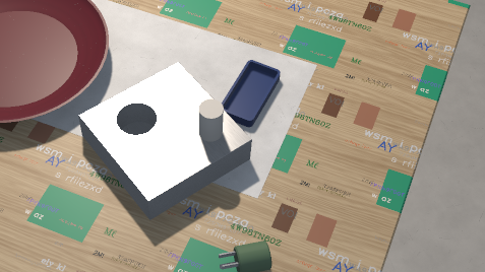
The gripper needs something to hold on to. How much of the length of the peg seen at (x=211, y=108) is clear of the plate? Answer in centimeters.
4
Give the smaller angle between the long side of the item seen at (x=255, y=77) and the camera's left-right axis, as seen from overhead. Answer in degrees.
65
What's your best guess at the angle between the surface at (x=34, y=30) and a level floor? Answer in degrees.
0
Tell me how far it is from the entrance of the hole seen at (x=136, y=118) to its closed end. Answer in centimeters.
3
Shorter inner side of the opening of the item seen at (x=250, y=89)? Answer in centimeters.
4
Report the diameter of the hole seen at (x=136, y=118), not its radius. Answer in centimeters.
4
